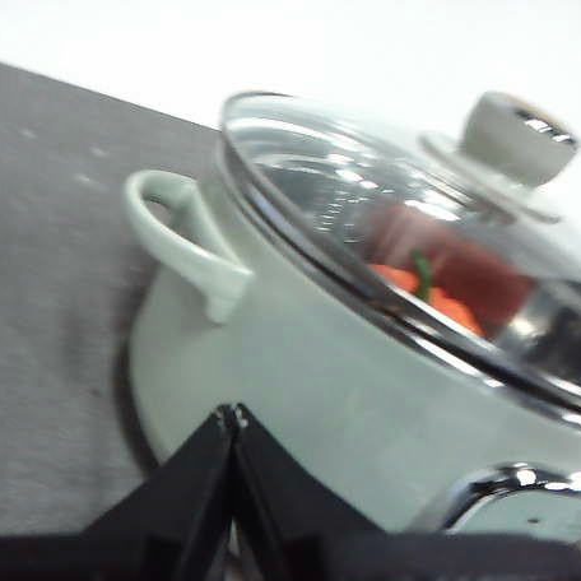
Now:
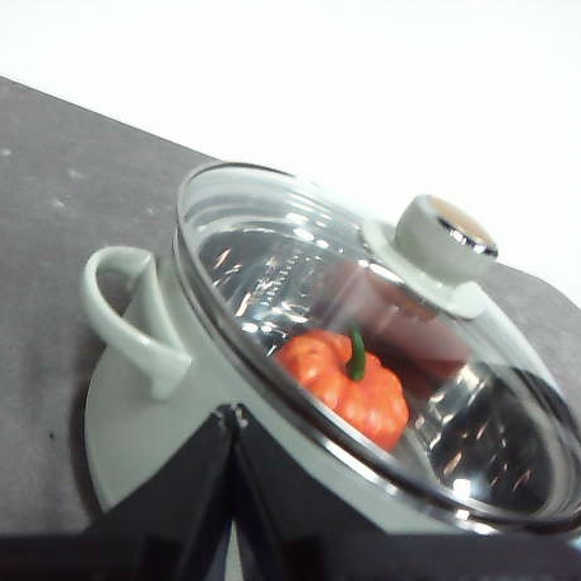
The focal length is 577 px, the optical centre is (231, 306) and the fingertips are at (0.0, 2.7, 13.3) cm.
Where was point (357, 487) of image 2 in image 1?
[455, 383]
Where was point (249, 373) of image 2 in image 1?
[323, 278]
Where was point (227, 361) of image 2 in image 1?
[296, 267]
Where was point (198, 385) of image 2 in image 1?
[261, 301]
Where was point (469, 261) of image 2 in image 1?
[551, 152]
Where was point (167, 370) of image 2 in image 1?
[226, 285]
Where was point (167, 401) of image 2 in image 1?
[225, 324]
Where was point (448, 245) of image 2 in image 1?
[527, 136]
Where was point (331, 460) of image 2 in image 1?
[425, 358]
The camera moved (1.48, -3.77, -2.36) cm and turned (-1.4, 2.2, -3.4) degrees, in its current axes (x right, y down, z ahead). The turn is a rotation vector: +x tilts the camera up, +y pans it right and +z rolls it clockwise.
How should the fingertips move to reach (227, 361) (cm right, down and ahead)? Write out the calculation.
Match in image 1: (296, 267)
Lens distortion: small
With the camera's turn undone = (296, 267) rotated by (1.4, -2.2, 3.4) degrees = (276, 256)
Shift in y = 256 - 361 = -105 px
Pixels from centre = 256 - 306 = -50 px
Depth = (focal length * move down - pixels from centre * move ahead) / shift = (577 * (-3.77) - (-50) * (-2.36)) / (-105) = (-2175.29 - 118) / (-105) = -2293.29 / (-105) = 21.8 cm
Right of the camera = (x - centre x) * depth / focal length = (227 - 231) * 21.8 / 577 = -0.2 cm
Down from the camera = (y - centre y) * depth / focal length = (361 - 306) * 21.8 / 577 = 2.1 cm
Offset = (right, down, depth) - fingertips = (-0.2, 2.1, 21.8) - (0.0, 2.7, 13.3) = (-0.2, -0.6, 8.5) cm
Between the fingers? no
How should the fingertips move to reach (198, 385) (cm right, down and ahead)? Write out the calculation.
Match in image 1: (261, 301)
Lens distortion: small
With the camera's turn undone = (261, 301) rotated by (1.4, -2.2, 3.4) degrees = (240, 288)
Shift in y = 288 - 385 = -97 px
Pixels from centre = 288 - 306 = -18 px
Depth = (focal length * move down - pixels from centre * move ahead) / shift = (577 * (-3.77) - (-18) * (-2.36)) / (-97) = (-2175.29 - 42.48) / (-97) = -2217.77 / (-97) = 22.9 cm
Right of the camera = (x - centre x) * depth / focal length = (198 - 231) * 22.9 / 577 = -1.3 cm
Down from the camera = (y - centre y) * depth / focal length = (385 - 306) * 22.9 / 577 = 3.1 cm
Offset = (right, down, depth) - fingertips = (-1.3, 3.1, 22.9) - (0.0, 2.7, 13.3) = (-1.3, 0.4, 9.6) cm
Between the fingers? no
